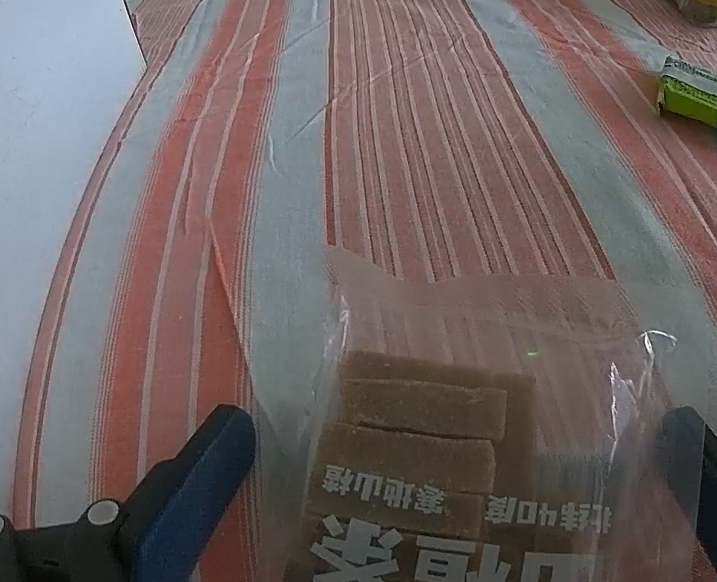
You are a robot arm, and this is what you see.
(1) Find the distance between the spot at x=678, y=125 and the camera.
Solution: about 16.1 cm
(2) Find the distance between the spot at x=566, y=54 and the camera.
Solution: about 20.0 cm
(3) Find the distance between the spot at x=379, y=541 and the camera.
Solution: about 7.8 cm
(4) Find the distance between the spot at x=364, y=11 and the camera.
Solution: about 25.1 cm
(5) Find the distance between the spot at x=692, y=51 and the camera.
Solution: about 19.7 cm
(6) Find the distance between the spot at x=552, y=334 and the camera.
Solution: about 11.8 cm
